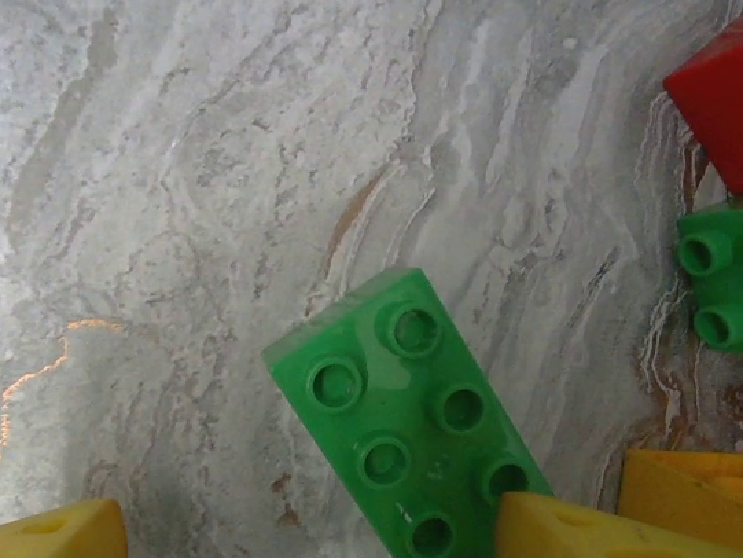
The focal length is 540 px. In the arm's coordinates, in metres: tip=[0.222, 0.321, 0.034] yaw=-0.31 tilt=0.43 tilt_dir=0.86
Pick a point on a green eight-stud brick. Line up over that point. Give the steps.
Green eight-stud brick: pixel (414, 429)
Spot straight below the gripper: (295, 486)
Error right in the image ~ 0.018 m
Error up in the image ~ 0.016 m
Image right, in the arm's axes = (cos(yaw), sin(yaw)) = (cos(-0.31), sin(-0.31)) = (0.952, -0.305)
Image up, in the arm's axes = (-sin(yaw), cos(yaw)) = (0.305, 0.952)
Move = error right * image right + error up * image up = 0.018 * (0.952, -0.305) + 0.016 * (0.305, 0.952) = (0.022, 0.010) m
New position = tip + move = (0.222, 0.321) + (0.022, 0.010) = (0.244, 0.331) m
Length of the move = sqrt(0.022**2 + 0.010**2) = 0.024 m
Lined up already (within 0.02 m)? 0.024 >= 0.02, so no
